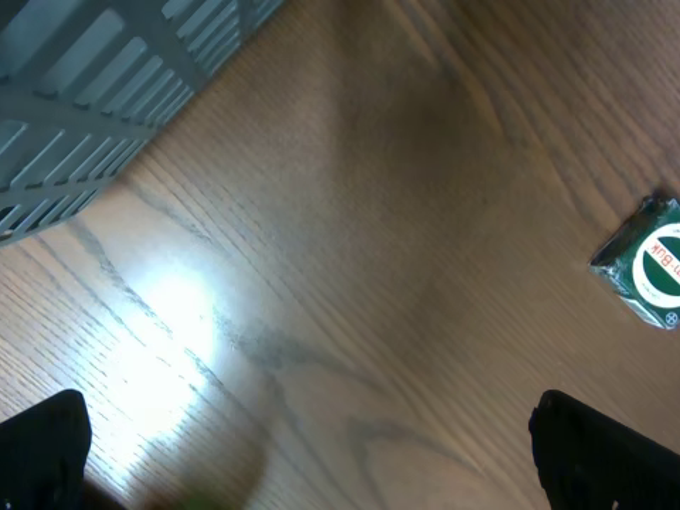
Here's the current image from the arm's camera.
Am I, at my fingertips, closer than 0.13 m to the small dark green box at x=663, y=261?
nope
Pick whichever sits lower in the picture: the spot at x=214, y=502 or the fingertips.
the spot at x=214, y=502
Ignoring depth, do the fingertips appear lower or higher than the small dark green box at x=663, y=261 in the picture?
lower
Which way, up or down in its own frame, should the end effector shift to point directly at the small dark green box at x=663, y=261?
down
